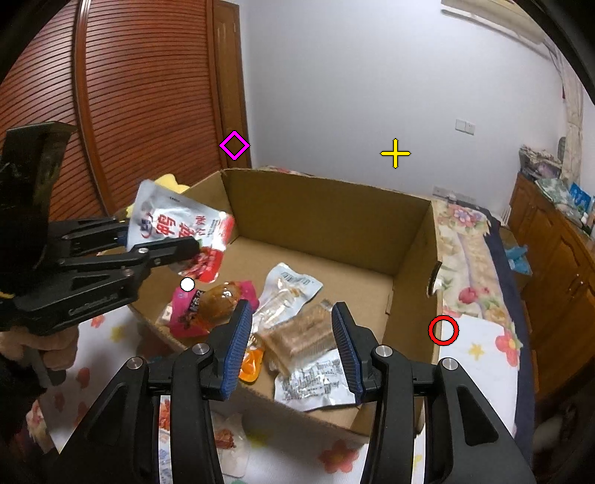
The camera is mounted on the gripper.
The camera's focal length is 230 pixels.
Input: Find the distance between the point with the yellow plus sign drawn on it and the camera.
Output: 63.9 inches
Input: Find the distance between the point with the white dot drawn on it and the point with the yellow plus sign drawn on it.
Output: 72.4 inches
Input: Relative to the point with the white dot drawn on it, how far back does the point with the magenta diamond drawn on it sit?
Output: 62.5 inches
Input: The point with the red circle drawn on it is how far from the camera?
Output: 8.8 inches
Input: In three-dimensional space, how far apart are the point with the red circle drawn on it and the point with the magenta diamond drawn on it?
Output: 81.9 inches
